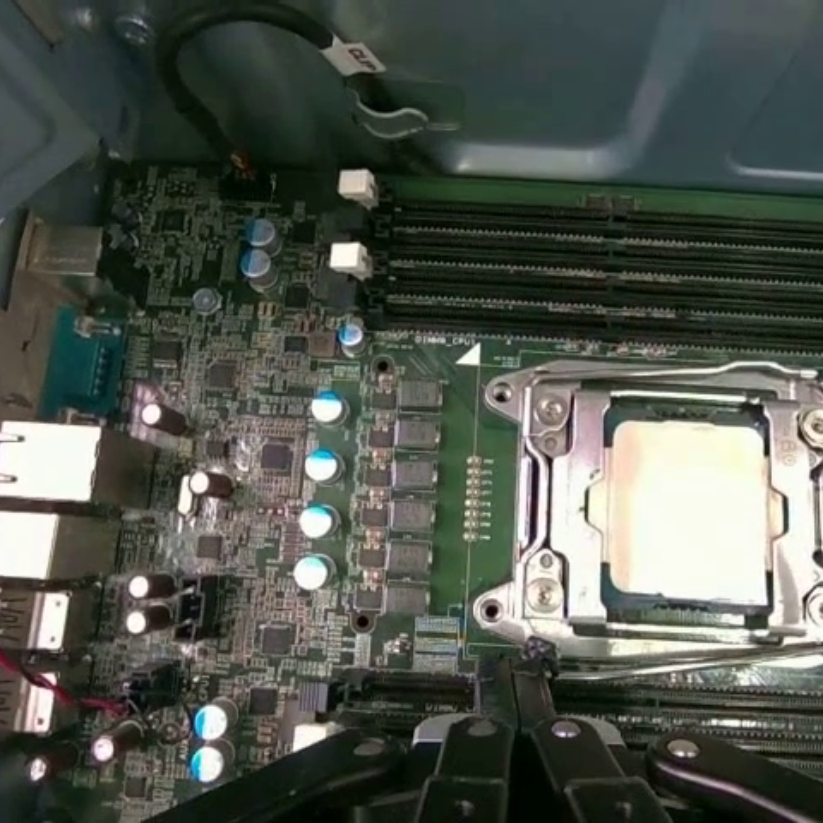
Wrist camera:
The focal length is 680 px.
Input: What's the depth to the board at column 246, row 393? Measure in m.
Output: 0.182 metres
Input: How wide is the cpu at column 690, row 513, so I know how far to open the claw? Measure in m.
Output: 0.044 metres
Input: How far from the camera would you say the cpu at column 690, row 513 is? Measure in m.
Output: 0.168 metres
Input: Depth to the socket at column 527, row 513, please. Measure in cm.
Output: 17.2 centimetres
